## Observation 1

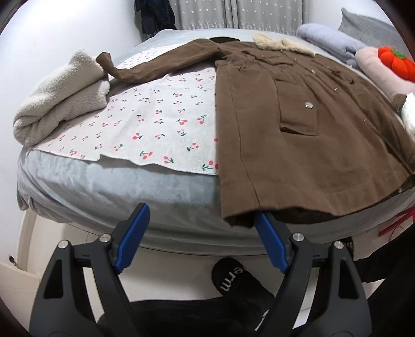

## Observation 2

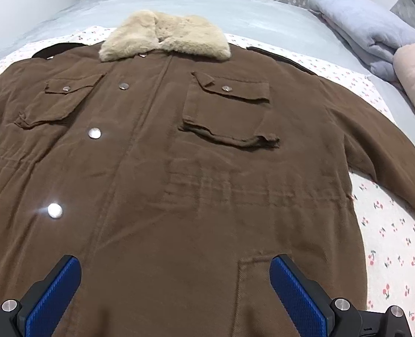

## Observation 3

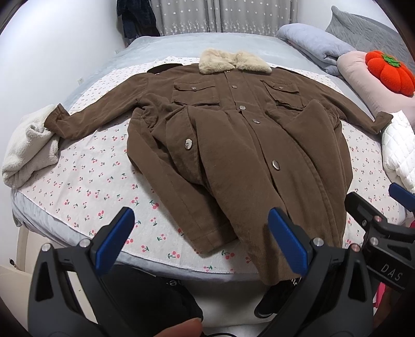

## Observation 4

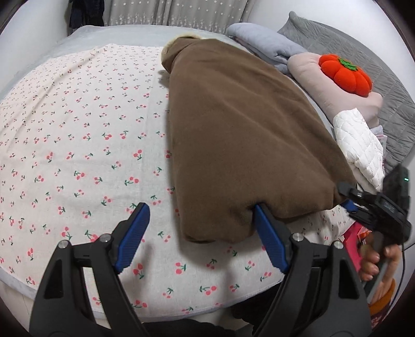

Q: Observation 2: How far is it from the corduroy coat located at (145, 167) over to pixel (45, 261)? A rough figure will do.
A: 13 centimetres.
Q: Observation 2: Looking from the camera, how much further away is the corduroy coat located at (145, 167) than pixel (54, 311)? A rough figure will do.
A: 15 centimetres.
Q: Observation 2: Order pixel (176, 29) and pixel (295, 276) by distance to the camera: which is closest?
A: Pixel (295, 276).
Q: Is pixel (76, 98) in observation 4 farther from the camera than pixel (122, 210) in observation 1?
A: Yep.
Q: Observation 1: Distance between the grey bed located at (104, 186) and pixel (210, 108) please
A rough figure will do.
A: 19 centimetres.
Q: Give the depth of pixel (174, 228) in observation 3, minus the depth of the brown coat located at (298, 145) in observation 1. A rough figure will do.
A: 8 centimetres.
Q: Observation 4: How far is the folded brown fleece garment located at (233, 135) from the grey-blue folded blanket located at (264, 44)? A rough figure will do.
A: 101 centimetres.
